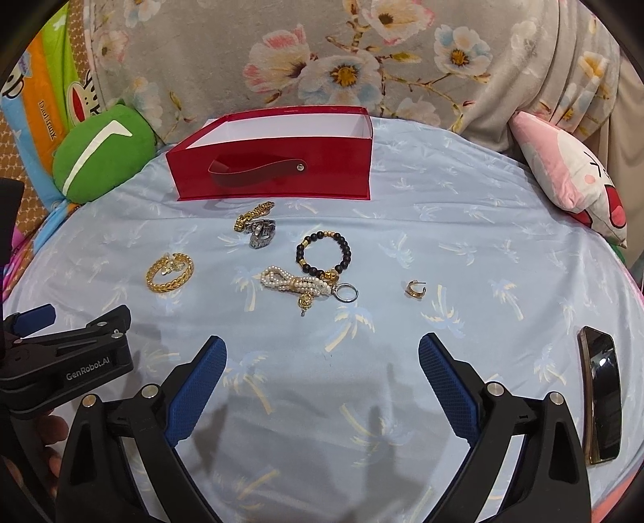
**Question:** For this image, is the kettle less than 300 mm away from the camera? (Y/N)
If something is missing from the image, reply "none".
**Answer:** none

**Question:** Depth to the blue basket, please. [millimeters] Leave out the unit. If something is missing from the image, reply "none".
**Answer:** none

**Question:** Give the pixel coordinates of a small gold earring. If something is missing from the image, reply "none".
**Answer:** (x=413, y=292)

